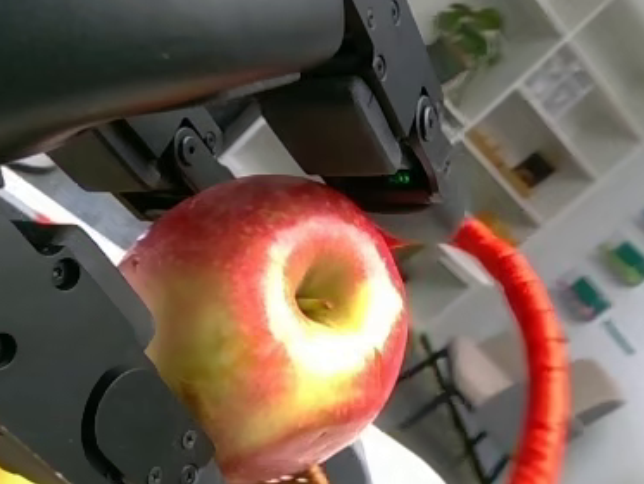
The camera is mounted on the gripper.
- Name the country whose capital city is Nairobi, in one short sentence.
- Nairobi is the capital of Kenya.
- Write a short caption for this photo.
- Robot gripper holding a shiny apple
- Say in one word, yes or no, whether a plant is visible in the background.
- Yes
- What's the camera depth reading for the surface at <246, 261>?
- About 5.0 inches from the camera.
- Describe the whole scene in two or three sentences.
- A dark robotic gripper holds a red and yellow apple close to the camera, with bright light reflecting off the fruit around its stem. A thick orange-red tube or cable curves down on the right. The tilted, blurry background shows white shelves with a green plant and some other items.
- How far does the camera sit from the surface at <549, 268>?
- 146.0 inches or so.
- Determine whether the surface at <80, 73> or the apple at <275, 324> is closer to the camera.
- Closer: the surface at <80, 73>
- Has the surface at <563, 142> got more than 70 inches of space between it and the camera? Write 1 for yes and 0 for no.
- 1
